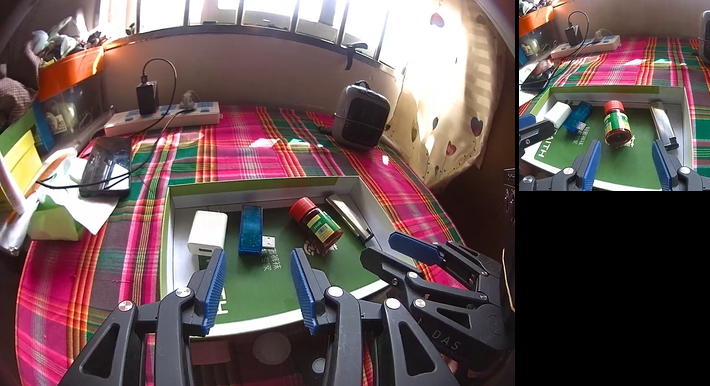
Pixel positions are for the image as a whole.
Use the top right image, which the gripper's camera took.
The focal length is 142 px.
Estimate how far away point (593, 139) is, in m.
0.192
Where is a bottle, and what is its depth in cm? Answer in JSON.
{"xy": [617, 124], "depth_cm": 16.5}
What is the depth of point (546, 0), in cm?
42.2
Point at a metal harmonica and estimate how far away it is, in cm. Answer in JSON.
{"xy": [662, 122], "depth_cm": 18.2}
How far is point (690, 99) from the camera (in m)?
0.221
